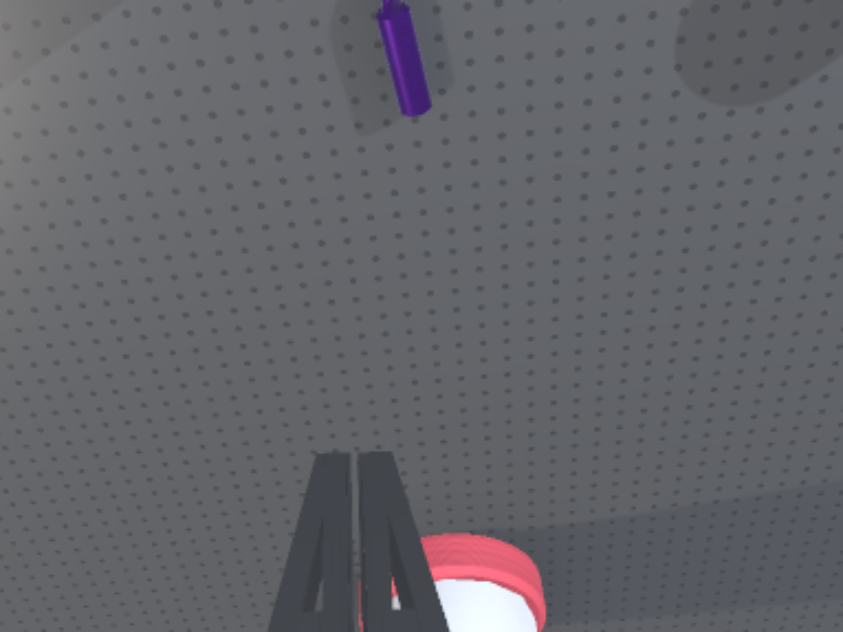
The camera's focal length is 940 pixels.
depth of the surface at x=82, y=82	296 mm
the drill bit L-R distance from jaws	right: 14 mm
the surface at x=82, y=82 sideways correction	left: 83 mm
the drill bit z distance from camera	273 mm
